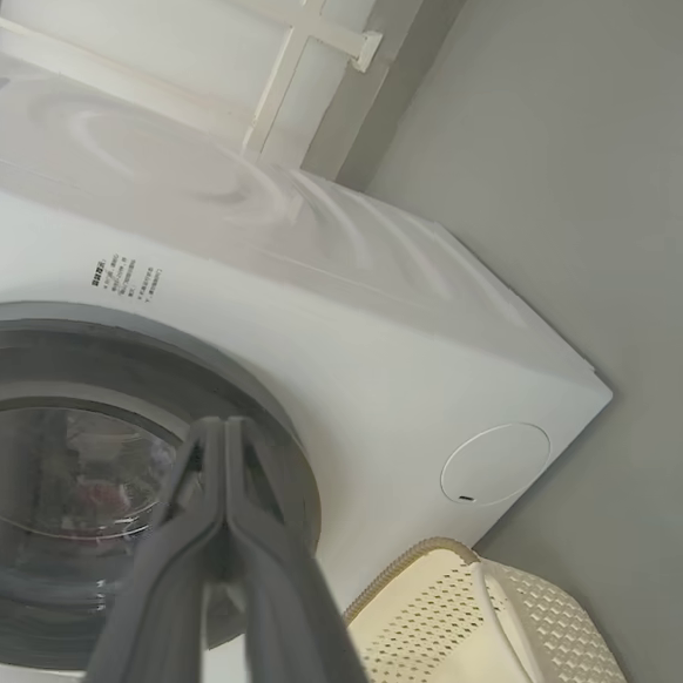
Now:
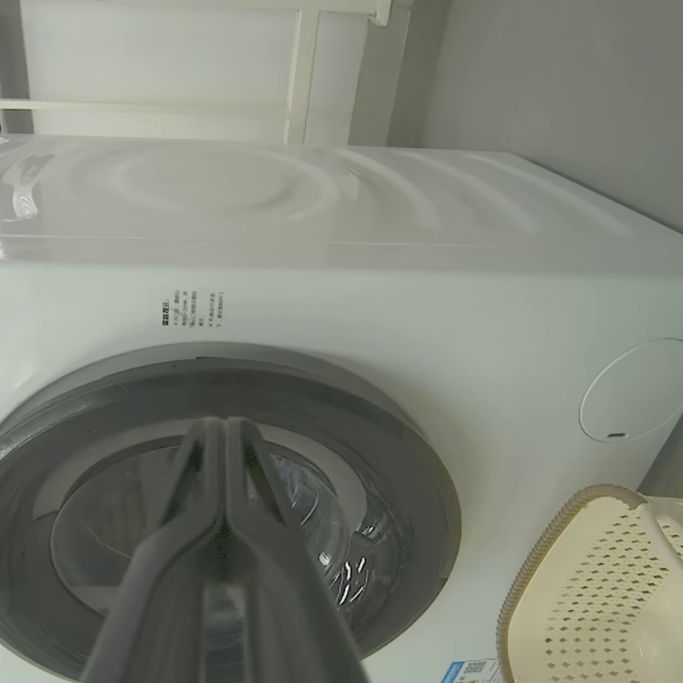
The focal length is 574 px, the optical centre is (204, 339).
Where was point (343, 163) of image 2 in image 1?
[295, 185]
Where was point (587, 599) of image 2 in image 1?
[401, 637]
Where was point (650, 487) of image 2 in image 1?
[483, 549]
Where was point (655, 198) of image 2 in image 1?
[551, 300]
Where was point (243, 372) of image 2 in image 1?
[158, 352]
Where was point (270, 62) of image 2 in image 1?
[250, 66]
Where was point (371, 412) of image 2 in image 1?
[267, 422]
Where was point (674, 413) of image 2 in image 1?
[517, 489]
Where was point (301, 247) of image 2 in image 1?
[245, 248]
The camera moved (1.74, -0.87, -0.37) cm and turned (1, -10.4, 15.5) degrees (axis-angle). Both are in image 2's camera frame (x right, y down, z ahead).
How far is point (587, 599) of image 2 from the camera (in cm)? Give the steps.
Same point in image 1: (401, 637)
Lens distortion: too large to triangulate
Estimated depth: about 51.9 cm
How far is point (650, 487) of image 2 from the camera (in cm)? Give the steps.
Same point in image 1: (483, 549)
Lens distortion: too large to triangulate
Estimated depth: about 51.4 cm
